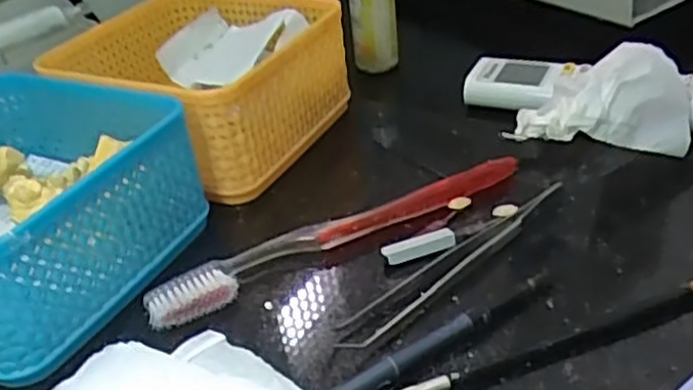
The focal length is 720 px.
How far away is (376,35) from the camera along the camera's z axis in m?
0.508

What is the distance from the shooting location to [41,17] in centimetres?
48.2

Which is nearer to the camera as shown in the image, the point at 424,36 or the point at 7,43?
the point at 7,43

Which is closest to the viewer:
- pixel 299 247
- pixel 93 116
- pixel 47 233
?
pixel 47 233

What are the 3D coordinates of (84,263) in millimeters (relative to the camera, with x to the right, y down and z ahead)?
(-103, 27, 288)

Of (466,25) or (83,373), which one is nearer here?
(83,373)

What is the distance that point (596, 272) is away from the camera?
300 mm

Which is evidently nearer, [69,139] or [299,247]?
[299,247]

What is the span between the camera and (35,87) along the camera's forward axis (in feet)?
1.207

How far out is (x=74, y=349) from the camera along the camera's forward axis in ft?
0.941

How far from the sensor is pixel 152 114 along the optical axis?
348 millimetres

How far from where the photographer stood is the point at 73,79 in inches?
14.12

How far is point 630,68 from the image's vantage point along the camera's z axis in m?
0.388

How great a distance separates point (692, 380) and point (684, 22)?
1.195 ft

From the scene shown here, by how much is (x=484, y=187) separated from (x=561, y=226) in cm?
4.5

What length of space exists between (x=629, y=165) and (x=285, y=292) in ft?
0.640

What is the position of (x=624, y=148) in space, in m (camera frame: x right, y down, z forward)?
(0.149, -0.025, 0.380)

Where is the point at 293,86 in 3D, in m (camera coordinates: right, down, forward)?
(-0.028, -0.057, 0.380)

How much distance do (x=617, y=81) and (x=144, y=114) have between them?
24.3cm

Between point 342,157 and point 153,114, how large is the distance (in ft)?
0.423

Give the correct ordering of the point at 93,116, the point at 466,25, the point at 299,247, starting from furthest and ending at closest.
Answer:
the point at 466,25 > the point at 93,116 > the point at 299,247

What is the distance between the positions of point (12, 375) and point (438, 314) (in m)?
0.165

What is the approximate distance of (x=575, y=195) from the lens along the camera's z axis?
1.129 feet
